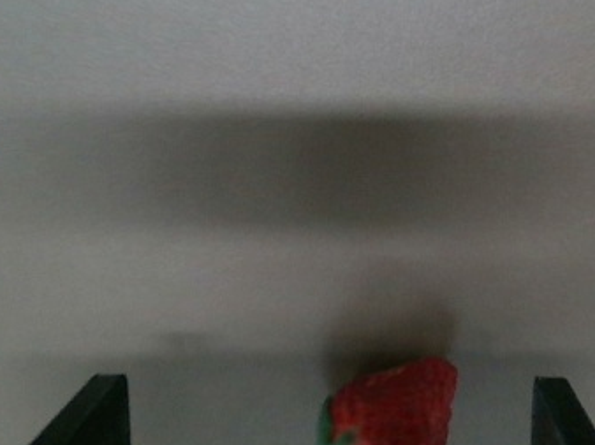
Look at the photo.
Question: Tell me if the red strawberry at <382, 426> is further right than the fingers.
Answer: yes

